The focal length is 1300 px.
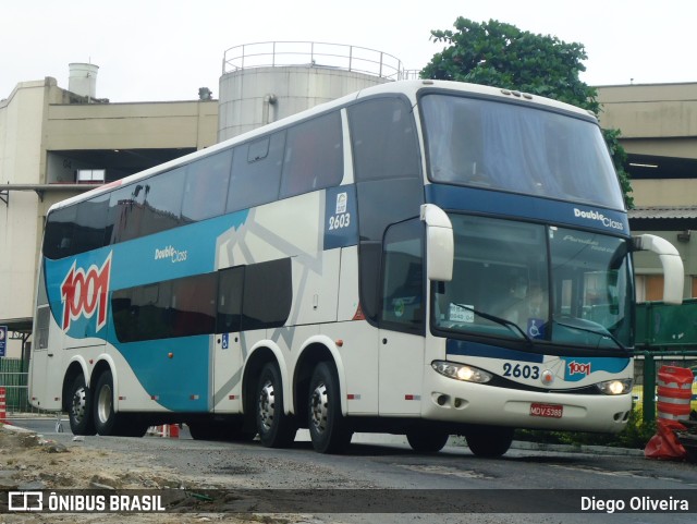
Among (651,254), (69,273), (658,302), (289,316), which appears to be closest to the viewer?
(289,316)

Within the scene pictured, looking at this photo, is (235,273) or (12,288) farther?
(12,288)

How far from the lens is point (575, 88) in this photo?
1416 inches

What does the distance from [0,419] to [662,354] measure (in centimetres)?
2018

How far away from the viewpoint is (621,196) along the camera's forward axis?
52.4ft

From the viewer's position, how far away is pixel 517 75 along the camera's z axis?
36.2m

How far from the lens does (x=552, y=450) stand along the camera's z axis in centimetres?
2114

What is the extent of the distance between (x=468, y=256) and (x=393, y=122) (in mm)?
1954

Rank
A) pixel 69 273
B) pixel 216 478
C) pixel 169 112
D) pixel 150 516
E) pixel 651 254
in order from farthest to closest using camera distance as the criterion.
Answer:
pixel 169 112, pixel 651 254, pixel 69 273, pixel 216 478, pixel 150 516

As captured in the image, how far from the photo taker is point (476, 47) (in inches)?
1407

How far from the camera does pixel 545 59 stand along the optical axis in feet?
118

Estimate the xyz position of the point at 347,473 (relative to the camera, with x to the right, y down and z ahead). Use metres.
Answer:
(-0.01, 2.02, 12.45)

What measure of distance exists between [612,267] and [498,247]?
167 centimetres

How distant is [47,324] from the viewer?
2598 centimetres

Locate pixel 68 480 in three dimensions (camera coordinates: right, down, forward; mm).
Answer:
(-2342, 1828, 10891)

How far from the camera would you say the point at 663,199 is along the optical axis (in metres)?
54.3

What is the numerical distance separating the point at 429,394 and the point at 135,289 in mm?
9210

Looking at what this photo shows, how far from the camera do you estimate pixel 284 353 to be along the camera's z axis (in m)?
17.0

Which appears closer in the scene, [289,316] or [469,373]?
[469,373]

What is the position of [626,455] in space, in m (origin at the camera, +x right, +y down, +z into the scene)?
(3.93, 2.74, 18.44)

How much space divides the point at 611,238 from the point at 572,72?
21.5 metres

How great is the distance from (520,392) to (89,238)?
12284mm

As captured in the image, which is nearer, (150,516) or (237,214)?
(150,516)
